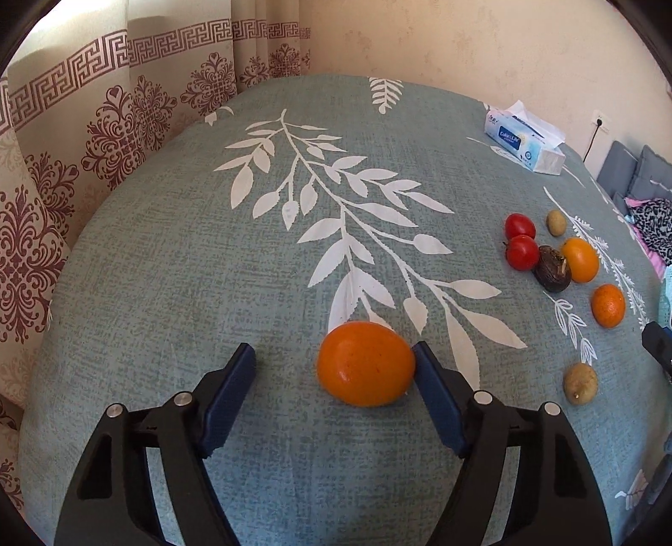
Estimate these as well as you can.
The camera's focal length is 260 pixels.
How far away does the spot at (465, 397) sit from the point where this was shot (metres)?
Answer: Approximately 0.073 m.
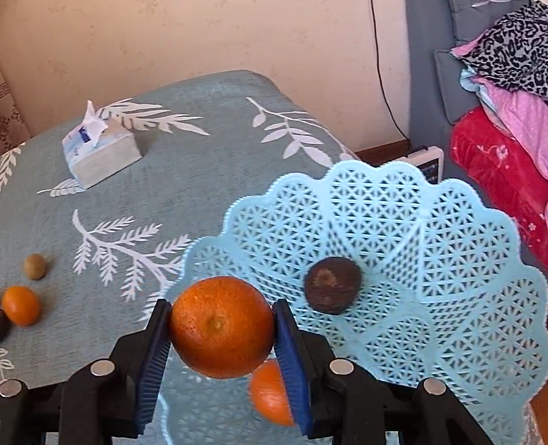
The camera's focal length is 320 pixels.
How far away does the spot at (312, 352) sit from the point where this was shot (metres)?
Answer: Approximately 0.088 m.
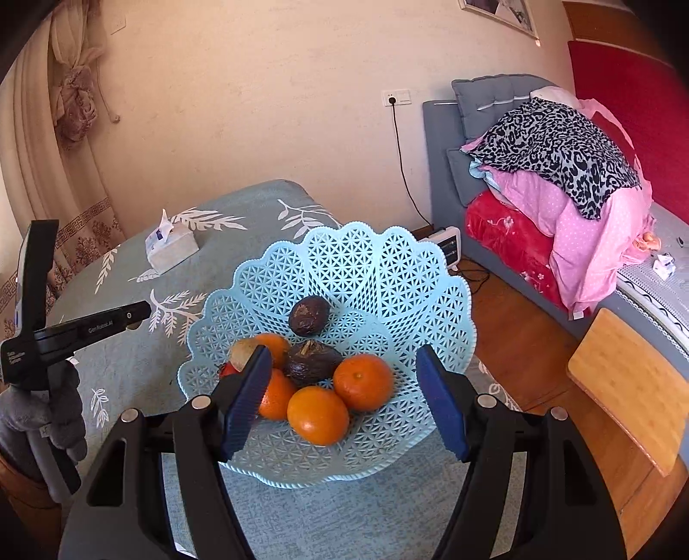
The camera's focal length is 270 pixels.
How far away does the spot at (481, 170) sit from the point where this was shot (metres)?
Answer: Approximately 1.108 m.
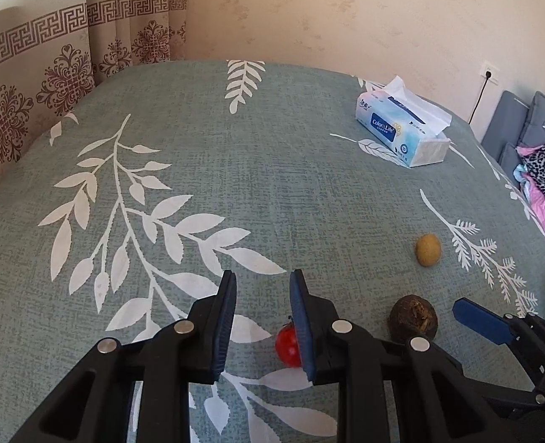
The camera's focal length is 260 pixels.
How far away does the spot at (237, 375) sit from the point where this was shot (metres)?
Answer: Approximately 0.130 m.
